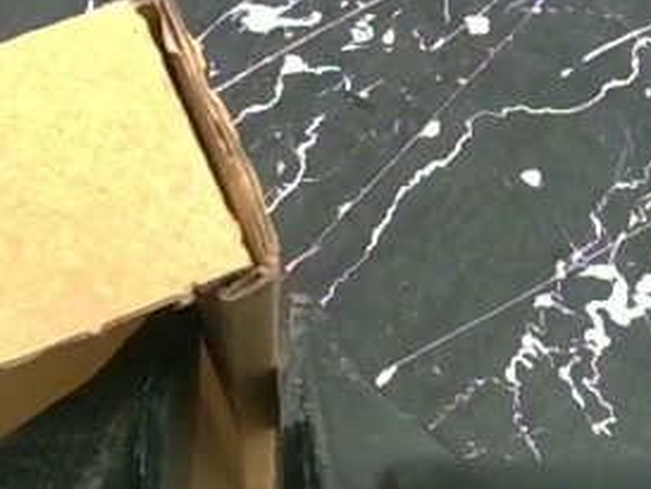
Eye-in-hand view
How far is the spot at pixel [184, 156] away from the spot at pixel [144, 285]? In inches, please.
0.6
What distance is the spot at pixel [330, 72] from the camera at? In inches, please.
10.2
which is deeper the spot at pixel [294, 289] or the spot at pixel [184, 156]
spot at pixel [294, 289]
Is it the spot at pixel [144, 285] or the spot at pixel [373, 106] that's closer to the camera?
spot at pixel [144, 285]
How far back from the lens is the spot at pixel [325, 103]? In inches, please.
10.1
